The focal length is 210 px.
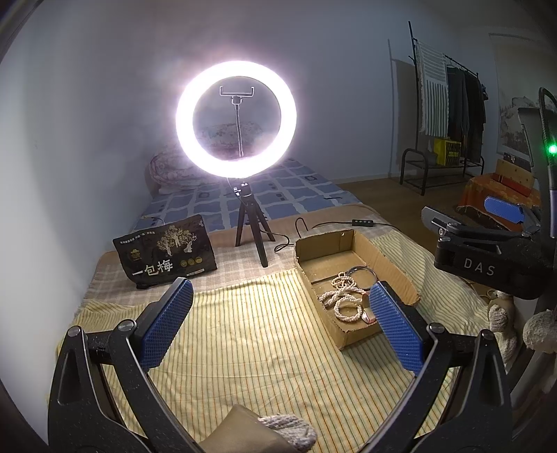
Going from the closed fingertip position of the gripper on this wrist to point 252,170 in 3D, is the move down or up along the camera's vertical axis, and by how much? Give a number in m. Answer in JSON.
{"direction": "up", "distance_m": 0.147}

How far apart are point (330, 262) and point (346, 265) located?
39mm

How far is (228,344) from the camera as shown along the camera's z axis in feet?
1.075

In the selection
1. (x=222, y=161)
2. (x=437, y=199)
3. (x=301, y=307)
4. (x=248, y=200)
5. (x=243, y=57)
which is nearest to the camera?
(x=301, y=307)

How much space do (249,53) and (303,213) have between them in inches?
57.82

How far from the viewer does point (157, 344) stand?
6.8 cm

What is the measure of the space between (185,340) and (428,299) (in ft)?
1.634

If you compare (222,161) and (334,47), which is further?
(334,47)

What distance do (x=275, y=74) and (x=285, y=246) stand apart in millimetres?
438

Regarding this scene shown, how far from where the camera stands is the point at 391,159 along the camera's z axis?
2046 mm

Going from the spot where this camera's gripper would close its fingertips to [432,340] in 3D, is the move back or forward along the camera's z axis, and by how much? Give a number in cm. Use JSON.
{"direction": "back", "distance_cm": 7.5}

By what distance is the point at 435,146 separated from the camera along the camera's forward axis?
1.713m

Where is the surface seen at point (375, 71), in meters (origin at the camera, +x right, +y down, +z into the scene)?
(0.951, -1.464, 1.582)

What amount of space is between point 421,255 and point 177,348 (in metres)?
0.597

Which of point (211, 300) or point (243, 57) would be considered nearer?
point (211, 300)

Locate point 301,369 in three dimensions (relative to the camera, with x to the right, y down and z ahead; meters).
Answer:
(0.035, 0.234, 0.278)

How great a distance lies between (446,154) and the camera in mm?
1616

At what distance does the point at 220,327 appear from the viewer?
36.2 cm

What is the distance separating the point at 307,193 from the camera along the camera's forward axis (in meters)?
0.974

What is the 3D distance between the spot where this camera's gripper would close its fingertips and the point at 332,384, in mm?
256

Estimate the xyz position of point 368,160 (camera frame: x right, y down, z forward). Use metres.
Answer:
(0.915, -0.612, 2.001)

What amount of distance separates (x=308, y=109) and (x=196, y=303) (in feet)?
5.689

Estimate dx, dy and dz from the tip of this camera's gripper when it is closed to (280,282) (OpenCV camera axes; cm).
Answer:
(0.2, 10.3, 33.2)

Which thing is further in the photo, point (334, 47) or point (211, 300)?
point (334, 47)

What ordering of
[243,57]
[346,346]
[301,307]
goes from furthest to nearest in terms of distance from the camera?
[243,57] > [301,307] > [346,346]

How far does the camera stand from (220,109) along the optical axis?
1372mm

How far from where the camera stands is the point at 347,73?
5.119ft
